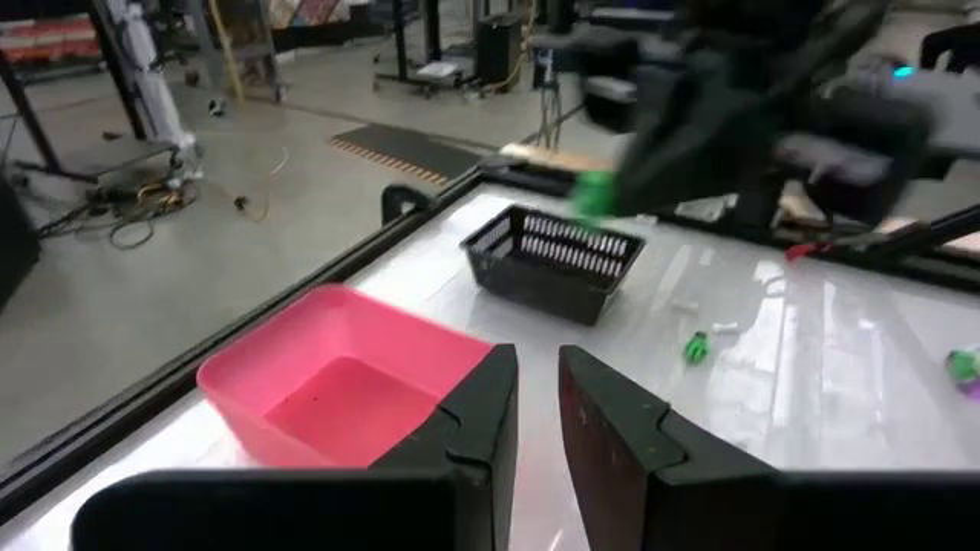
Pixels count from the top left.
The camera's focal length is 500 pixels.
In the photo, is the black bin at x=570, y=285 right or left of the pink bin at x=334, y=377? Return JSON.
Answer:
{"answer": "right"}
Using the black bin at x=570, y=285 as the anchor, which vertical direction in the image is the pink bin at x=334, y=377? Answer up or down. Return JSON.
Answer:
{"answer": "down"}
